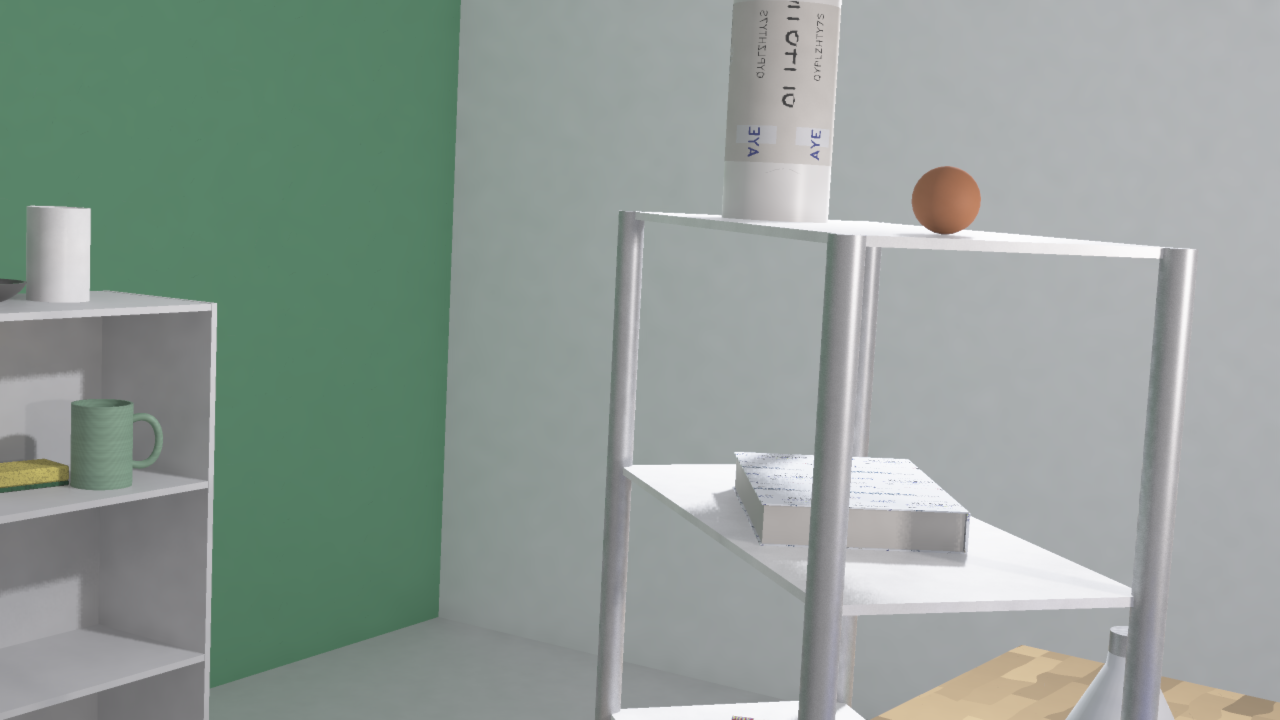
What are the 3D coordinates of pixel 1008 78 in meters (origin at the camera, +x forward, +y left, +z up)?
(3.769, -0.875, 0.668)

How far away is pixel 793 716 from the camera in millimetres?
1263

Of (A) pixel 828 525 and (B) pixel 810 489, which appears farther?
(B) pixel 810 489

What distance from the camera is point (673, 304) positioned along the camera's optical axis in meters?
4.310

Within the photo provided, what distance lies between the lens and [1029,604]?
0.877m

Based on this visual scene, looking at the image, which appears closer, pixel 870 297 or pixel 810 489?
pixel 810 489

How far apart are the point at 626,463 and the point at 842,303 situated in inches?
17.36

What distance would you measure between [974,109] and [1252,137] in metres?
0.645

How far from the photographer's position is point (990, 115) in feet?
12.464

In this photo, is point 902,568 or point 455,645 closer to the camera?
point 902,568

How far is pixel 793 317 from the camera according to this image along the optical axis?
4.117m

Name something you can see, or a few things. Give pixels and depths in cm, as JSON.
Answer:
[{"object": "ball", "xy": [946, 200], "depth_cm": 91.0}]

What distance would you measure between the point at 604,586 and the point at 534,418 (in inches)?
132.27

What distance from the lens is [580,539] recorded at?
4528 millimetres

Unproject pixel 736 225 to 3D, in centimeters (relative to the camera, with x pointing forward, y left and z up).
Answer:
(98.5, -6.0, 8.3)

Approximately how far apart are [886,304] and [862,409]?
2.740 metres

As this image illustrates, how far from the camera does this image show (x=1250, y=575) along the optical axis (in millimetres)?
3547

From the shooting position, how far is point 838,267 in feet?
2.672
